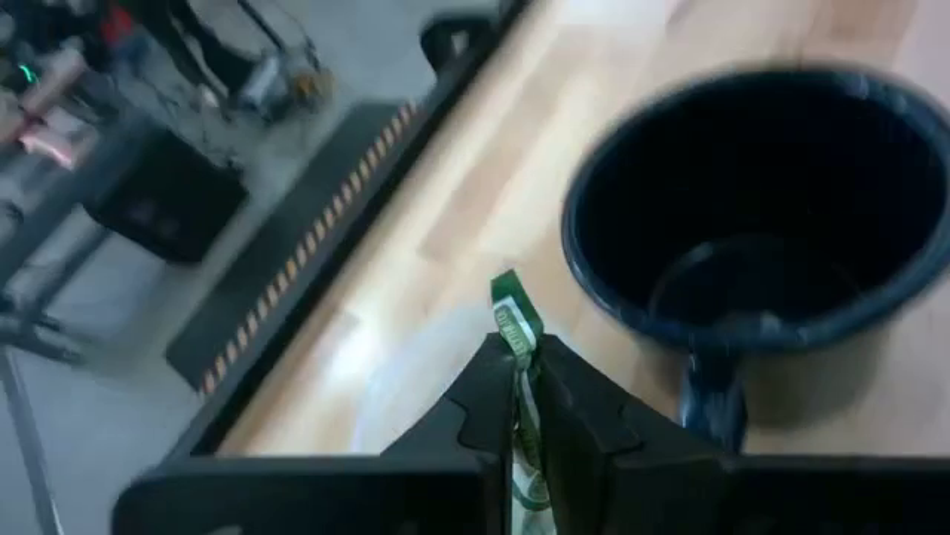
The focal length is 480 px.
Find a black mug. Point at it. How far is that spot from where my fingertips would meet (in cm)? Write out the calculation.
Where the fingertips would meet: pixel (523, 356), depth ≈ 11.0 cm
Black mug: pixel (757, 222), depth ≈ 20.2 cm
Forward = object depth - fingertip depth = 20.2 - 11.0 = 9.2 cm
Right of the fingertips ≈ 10.8 cm
Down from the fingertips ≈ -4.0 cm
Total distance = √(forward² + right² + down²) = √(9.2² + 10.8² + (-4.0)²) = 14.7 cm
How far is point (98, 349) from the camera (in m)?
2.432
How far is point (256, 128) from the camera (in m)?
3.087
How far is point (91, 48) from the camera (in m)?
2.634
